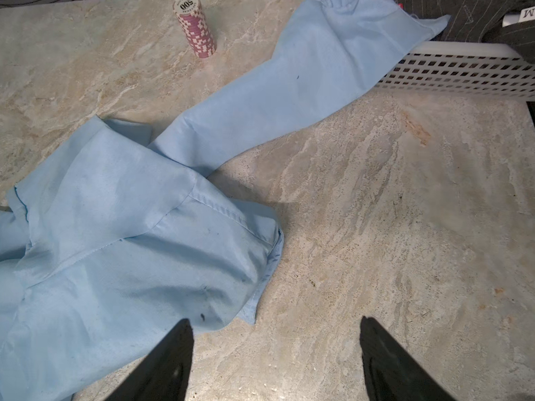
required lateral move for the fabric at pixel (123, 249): Left.
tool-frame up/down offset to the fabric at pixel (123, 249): Down by 0.06 meters.
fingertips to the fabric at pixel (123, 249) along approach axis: 0.12 meters.
